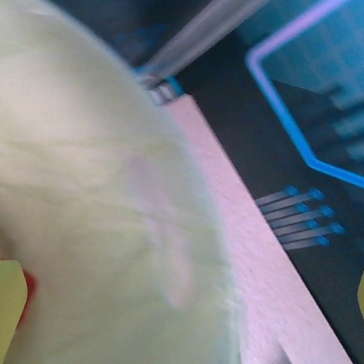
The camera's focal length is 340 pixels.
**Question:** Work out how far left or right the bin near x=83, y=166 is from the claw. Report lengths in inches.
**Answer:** Roughly 3 inches left.

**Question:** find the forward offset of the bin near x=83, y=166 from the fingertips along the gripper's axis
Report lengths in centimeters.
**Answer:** 12 centimeters ahead.

